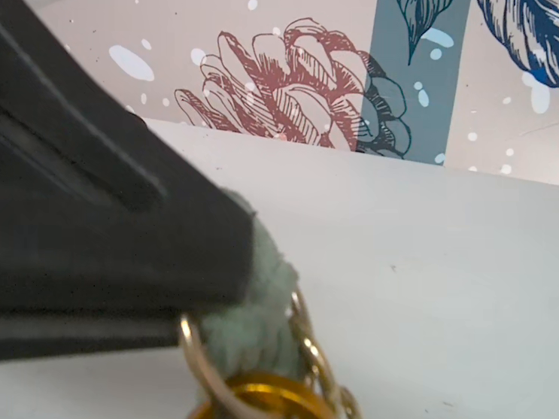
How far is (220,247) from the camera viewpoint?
71 mm

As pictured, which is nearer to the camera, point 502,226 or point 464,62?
point 502,226

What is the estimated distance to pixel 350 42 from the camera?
53.2cm

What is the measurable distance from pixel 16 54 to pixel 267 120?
1.707 ft

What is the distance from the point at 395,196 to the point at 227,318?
1.303 ft

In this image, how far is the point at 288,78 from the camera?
560mm

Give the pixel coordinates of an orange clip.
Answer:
[274, 408]

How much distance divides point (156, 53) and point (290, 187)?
25.3 centimetres

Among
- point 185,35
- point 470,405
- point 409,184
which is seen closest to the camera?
point 470,405

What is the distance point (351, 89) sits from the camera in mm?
549

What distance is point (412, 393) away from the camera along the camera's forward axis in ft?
0.930

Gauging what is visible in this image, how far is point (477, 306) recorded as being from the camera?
1.137 feet

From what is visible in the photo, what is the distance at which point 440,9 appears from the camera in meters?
0.504

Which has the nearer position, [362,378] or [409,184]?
[362,378]

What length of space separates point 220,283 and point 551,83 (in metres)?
0.523

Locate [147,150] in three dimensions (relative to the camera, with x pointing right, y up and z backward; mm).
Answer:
(-20, 8, -72)

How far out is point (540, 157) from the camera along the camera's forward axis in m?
0.529

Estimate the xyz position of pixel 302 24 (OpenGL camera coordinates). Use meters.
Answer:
(0.021, 0.183, -0.536)
